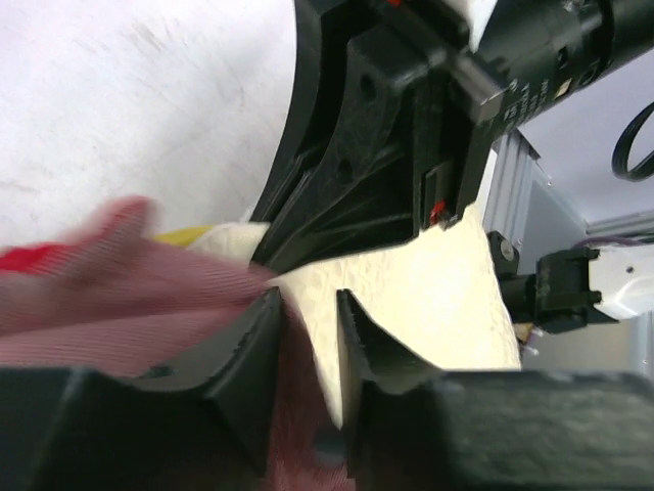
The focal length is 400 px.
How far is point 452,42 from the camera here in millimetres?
115

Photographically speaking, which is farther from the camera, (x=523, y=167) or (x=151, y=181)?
(x=523, y=167)

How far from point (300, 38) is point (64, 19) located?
10.97 inches

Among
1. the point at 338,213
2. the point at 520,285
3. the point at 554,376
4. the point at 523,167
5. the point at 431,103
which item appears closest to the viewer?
the point at 554,376

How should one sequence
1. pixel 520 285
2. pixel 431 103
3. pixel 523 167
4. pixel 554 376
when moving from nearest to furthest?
pixel 554 376
pixel 431 103
pixel 520 285
pixel 523 167

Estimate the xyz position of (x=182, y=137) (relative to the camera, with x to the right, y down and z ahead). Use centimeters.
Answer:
(-12.2, -9.6, 34.3)

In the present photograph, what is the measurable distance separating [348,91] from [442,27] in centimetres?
3.2

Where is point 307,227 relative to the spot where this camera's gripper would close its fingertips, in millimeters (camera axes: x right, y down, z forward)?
(-2, -26, 17)

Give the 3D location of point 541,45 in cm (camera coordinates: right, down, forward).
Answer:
(7.5, -7.1, 13.7)

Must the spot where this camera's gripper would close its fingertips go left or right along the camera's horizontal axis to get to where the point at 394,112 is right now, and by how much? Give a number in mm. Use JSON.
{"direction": "right", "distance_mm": 25}

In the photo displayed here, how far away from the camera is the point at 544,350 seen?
0.593 metres

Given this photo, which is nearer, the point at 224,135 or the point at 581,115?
the point at 224,135

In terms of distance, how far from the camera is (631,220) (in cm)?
70.8

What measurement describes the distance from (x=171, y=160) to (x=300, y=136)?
0.714 ft

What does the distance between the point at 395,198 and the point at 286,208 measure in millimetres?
45

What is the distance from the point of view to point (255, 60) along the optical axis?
0.401m

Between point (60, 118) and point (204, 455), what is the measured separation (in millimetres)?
318

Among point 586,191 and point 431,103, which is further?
point 586,191

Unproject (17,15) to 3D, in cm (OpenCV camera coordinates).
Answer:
(-22.3, -17.0, 28.9)

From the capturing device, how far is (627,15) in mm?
140

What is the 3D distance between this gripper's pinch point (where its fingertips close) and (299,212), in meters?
0.035

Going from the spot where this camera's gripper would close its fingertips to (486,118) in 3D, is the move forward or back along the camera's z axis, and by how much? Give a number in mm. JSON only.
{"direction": "back", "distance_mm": 31}

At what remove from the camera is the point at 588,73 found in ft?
0.501

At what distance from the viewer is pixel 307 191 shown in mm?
156

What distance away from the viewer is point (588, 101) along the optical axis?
571mm

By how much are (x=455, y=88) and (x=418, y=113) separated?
1.2 cm

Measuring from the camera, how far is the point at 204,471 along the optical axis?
2.55 inches
